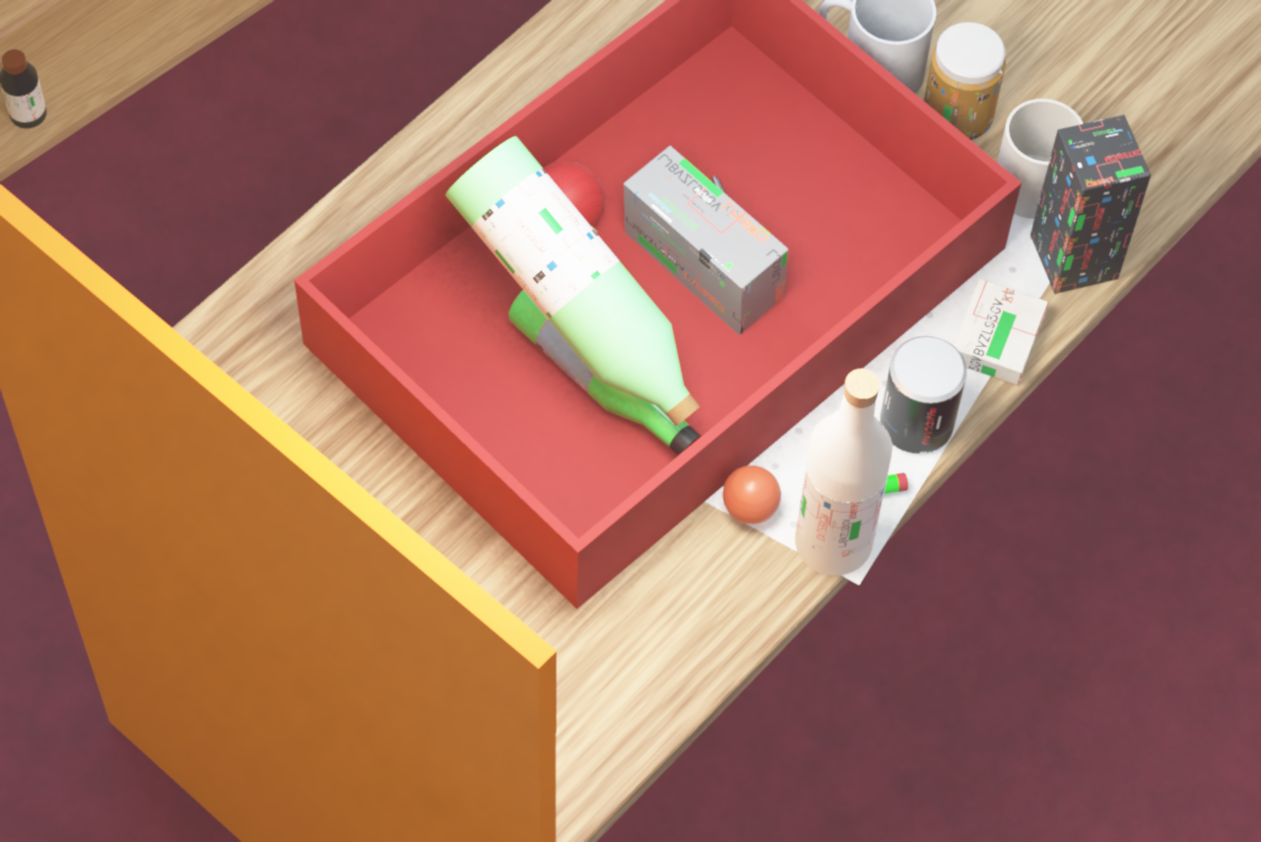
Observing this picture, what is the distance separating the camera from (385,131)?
3860 millimetres

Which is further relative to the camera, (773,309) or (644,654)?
(773,309)

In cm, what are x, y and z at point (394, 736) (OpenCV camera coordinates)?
(-21.0, 28.1, 260.7)

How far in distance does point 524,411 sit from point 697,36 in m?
0.474

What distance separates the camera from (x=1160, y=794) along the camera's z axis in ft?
11.235

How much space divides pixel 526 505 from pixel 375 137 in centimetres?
125.8

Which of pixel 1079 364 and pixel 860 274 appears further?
pixel 1079 364

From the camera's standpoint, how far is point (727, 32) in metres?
3.118

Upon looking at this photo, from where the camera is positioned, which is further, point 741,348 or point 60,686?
point 60,686

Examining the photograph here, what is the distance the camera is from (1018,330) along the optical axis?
2.914m

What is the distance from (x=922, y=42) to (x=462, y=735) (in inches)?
37.77

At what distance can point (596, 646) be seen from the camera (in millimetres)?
2764

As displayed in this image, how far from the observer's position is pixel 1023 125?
2997mm

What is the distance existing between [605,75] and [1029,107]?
433mm

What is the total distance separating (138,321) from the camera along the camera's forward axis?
2336mm

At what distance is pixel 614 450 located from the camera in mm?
2865

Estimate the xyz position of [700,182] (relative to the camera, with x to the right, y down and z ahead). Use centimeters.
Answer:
(7.0, -23.6, 290.5)

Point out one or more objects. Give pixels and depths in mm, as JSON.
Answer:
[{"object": "can", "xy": [923, 394], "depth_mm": 2780}, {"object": "ball", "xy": [752, 494], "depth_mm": 2787}]
